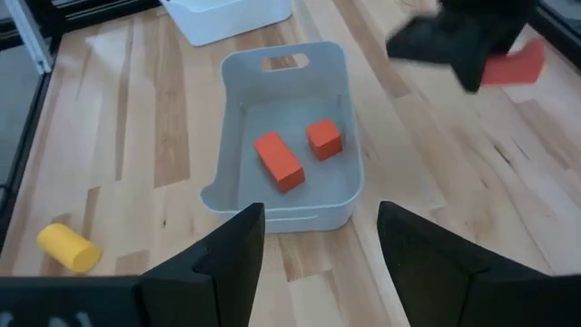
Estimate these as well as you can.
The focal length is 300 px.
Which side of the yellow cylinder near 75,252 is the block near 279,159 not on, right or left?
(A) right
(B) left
(B) left
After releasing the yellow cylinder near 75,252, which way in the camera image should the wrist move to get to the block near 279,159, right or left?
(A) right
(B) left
(A) right
